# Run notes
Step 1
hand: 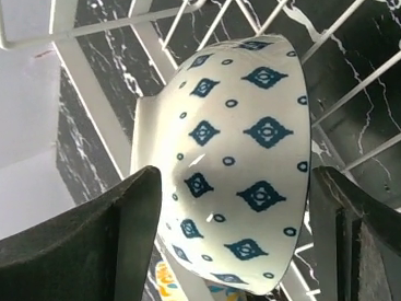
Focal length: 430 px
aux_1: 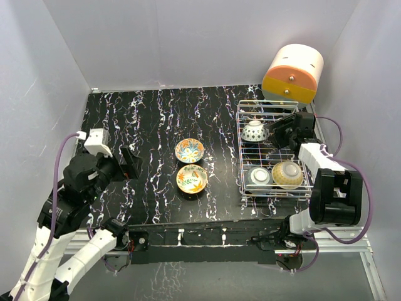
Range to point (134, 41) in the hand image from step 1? 0.438m
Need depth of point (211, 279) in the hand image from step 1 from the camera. 0.168m
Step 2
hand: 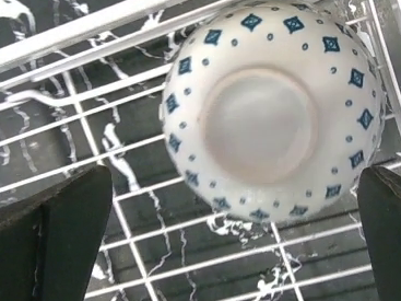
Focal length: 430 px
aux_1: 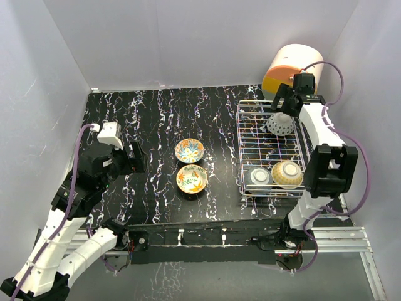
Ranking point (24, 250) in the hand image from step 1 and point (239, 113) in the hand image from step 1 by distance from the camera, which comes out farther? point (239, 113) in the hand image from step 1
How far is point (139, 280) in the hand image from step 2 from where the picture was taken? 0.315m
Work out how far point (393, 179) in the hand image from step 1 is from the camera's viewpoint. 0.225m
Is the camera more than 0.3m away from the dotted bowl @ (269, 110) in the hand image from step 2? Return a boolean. false
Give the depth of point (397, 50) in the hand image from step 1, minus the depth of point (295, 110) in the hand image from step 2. 0.027m
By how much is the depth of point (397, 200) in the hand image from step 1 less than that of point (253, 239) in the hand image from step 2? 0.063m
